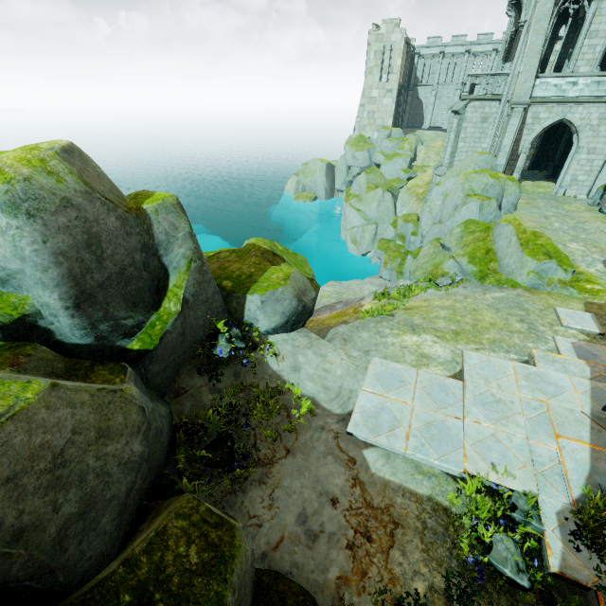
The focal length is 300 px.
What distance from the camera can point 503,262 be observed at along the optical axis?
12.6 metres

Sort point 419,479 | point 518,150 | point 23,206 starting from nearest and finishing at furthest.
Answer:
point 23,206 < point 419,479 < point 518,150

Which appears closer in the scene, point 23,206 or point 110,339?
point 23,206

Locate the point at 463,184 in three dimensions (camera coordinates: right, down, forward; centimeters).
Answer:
(885, -655, 1670)

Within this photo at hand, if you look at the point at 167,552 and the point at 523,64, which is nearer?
the point at 167,552

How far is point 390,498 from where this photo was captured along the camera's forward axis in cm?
527

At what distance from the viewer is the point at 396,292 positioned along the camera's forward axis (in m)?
12.4

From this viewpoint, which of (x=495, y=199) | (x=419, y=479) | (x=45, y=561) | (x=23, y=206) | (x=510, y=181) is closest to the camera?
(x=45, y=561)

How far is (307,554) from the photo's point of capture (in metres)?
4.63

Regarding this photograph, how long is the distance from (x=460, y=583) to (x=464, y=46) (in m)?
64.5

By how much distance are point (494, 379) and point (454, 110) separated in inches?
913

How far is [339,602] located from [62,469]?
13.1ft

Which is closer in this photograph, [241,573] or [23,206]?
[241,573]

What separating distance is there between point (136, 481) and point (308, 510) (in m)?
2.89

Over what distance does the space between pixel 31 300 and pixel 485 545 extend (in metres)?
7.70

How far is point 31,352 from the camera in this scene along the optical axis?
4117mm

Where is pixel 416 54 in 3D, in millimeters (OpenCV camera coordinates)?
(18263, -40118, 48906)

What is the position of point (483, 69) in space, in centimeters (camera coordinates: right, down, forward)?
(2800, -3623, 4703)

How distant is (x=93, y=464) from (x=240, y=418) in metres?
3.21

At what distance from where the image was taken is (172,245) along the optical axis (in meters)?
5.77

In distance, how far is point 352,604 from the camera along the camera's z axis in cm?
417

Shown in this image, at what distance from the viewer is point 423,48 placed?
48469mm

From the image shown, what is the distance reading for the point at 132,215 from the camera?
5.24 metres
